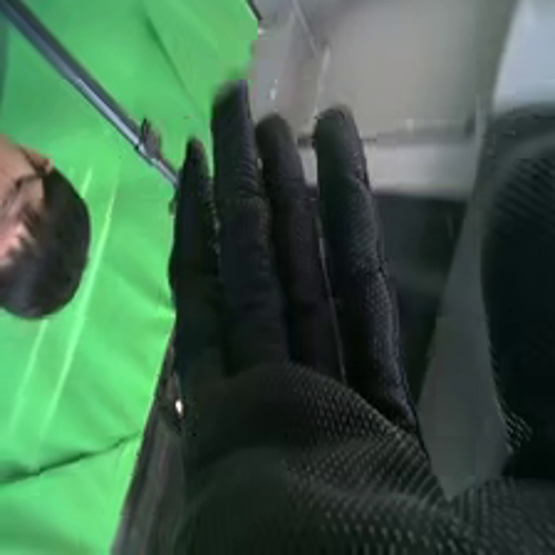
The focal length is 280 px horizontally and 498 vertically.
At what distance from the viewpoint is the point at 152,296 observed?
3.854 feet

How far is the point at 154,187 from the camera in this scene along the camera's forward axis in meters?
1.184

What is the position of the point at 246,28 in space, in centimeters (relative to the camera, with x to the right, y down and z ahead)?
(-18.5, -75.6, 151.9)

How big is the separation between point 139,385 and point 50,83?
0.675 meters

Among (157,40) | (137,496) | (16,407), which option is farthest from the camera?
(137,496)

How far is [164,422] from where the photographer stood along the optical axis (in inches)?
76.12

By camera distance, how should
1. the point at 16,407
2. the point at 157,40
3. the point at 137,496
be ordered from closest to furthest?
the point at 16,407
the point at 157,40
the point at 137,496

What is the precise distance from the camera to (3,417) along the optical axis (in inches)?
33.30

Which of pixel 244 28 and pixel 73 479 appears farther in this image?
pixel 244 28

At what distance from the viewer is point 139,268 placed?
1.137 meters

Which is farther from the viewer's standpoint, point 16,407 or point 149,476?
point 149,476

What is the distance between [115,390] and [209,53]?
0.945 meters

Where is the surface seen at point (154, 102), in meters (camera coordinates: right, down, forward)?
(-0.532, -0.410, 1.178)

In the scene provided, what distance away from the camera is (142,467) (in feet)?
6.247

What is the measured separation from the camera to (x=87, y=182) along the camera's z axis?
99.7 cm

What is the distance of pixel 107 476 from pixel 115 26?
3.158 ft

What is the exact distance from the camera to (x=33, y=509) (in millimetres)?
899

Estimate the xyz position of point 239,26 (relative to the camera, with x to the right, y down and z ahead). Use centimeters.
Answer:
(-22.0, -74.6, 148.3)

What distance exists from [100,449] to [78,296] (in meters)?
0.331

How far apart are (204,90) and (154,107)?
0.252 m

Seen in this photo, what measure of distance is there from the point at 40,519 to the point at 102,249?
535mm

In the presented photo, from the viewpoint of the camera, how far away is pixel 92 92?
39.8 cm

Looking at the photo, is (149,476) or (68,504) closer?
(68,504)
